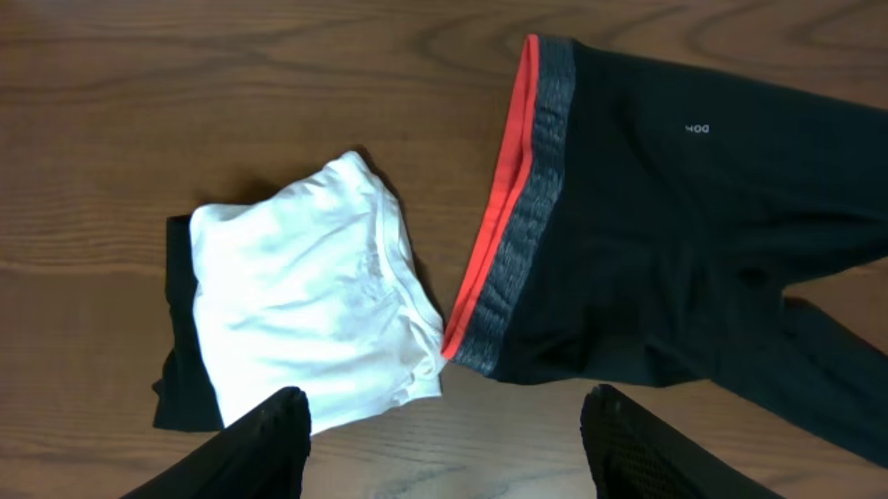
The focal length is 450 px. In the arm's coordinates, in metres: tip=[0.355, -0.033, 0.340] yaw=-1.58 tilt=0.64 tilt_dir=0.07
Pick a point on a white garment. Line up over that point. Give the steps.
White garment: pixel (319, 319)
Going straight down, the gripper lands at: (466, 348)
Gap right in the image: about -0.123 m
Gap up in the image: about 0.025 m
Image right, in the arm's axes = (cos(yaw), sin(yaw)) = (cos(-1.58), sin(-1.58)) = (-0.009, -1.000)
Image up, in the arm's axes = (-sin(yaw), cos(yaw)) = (1.000, -0.009)
Move = gap right * image right + gap up * image up = -0.123 * (-0.009, -1.000) + 0.025 * (1.000, -0.009) = (0.026, 0.123) m
Target = tip + move = (0.355, -0.033) + (0.026, 0.123) = (0.381, 0.090) m
Length of the move = sqrt(0.026^2 + 0.123^2) = 0.126 m
Lined up before the move (within 0.02 m)? 0.126 >= 0.02, so no
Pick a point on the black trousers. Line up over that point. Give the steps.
Black trousers: pixel (688, 196)
Going straight down, the gripper lands at: (466, 348)
Gap right in the image: about 0.220 m
Gap up in the image: about 0.148 m
Image right, in the arm's axes = (cos(yaw), sin(yaw)) = (cos(-1.58), sin(-1.58)) = (-0.009, -1.000)
Image up, in the arm's axes = (-sin(yaw), cos(yaw)) = (1.000, -0.009)
Move = gap right * image right + gap up * image up = 0.220 * (-0.009, -1.000) + 0.148 * (1.000, -0.009) = (0.146, -0.221) m
Target = tip + move = (0.355, -0.033) + (0.146, -0.221) = (0.501, -0.254) m
Length of the move = sqrt(0.146^2 + (-0.221)^2) = 0.265 m
Lined up before the move (within 0.02 m)? 0.265 >= 0.02, so no
